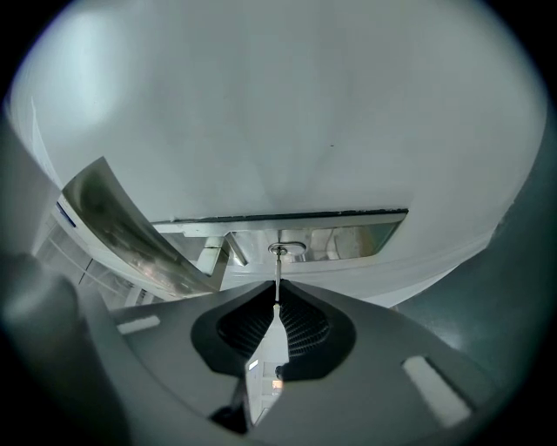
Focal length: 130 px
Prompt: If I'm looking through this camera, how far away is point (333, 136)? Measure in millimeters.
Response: 74

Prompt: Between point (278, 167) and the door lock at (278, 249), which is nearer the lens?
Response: point (278, 167)

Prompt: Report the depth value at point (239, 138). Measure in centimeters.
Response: 7.7

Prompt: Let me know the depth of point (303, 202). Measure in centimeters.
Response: 11.1

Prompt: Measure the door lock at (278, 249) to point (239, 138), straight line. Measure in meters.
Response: 0.117

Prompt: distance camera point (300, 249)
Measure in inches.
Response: 6.0

